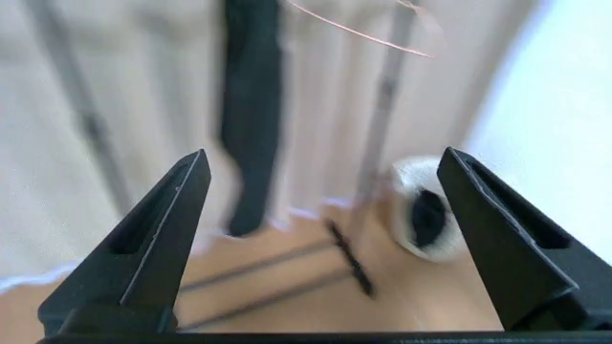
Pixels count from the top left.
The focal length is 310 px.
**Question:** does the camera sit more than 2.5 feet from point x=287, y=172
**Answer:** Yes

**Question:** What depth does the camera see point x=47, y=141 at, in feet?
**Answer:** 3.1

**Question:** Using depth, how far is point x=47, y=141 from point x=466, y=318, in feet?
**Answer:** 5.3

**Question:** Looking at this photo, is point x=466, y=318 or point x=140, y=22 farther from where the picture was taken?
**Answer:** point x=466, y=318

